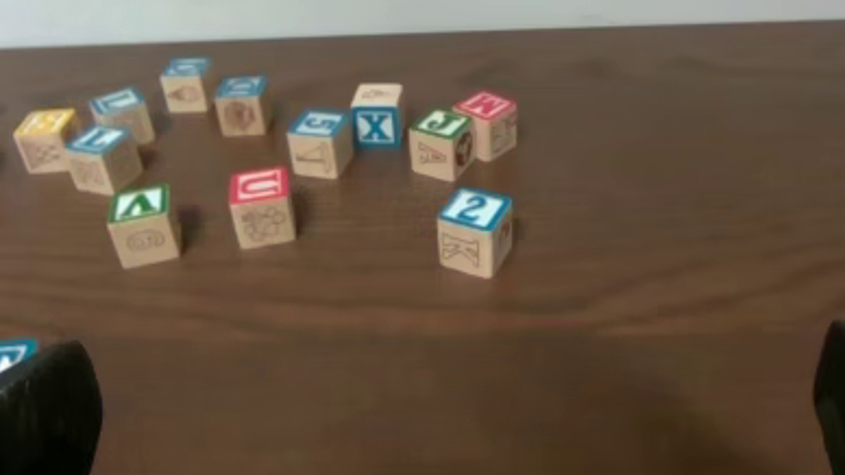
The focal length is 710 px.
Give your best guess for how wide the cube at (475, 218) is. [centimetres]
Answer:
3.7 centimetres
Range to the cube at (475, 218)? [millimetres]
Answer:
344 millimetres
